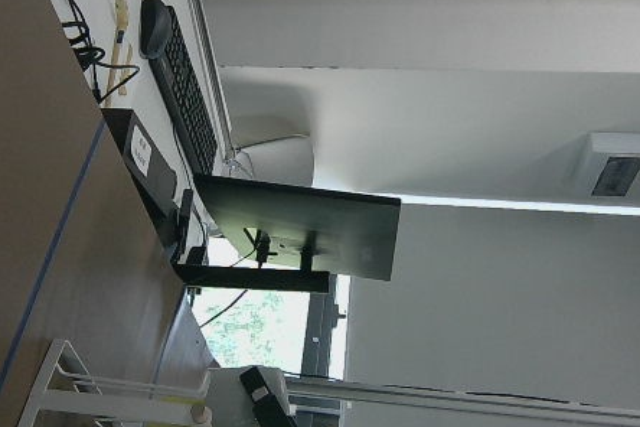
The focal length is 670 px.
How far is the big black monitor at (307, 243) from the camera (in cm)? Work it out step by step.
True size ≈ 31.1 cm
Opposite edges: (222, 232), (393, 254)
Size in pixels = √((393 − 222)² + (254 − 232)²) = 172 px
Distance from the camera = focal length × true size / size in pixels = 670 × 31.1 / 172 = 121.1 cm
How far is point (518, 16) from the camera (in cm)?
233.2
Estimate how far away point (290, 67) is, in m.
2.382
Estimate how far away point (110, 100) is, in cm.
101.4
